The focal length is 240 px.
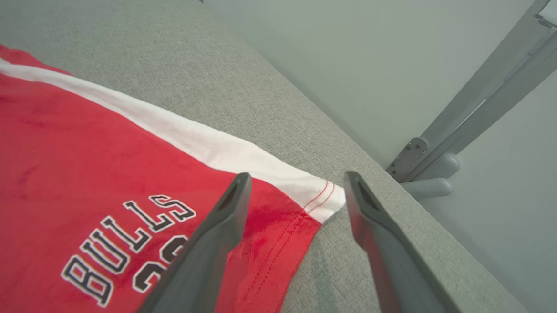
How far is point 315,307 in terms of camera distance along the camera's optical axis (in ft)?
0.440

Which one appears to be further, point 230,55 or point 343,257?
point 230,55

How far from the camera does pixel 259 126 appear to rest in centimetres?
19.8

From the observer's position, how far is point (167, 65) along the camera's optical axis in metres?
0.229

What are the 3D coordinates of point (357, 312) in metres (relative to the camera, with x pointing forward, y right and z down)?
(0.135, 0.047, 0.094)

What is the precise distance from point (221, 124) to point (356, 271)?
14.9 cm

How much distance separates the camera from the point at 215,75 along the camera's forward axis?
231mm

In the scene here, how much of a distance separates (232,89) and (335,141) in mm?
107

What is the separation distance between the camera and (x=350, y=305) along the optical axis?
0.137m

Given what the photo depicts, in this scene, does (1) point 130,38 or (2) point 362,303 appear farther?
(1) point 130,38

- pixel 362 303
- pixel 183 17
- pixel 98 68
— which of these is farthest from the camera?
pixel 183 17

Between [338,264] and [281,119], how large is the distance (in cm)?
12.4

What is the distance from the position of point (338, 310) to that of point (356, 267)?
0.030 m

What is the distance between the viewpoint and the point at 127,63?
0.733ft

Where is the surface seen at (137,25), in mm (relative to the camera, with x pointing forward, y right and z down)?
(268, -161, -150)

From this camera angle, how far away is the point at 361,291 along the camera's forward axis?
143mm

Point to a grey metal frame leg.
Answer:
(484,99)

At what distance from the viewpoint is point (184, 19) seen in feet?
0.956
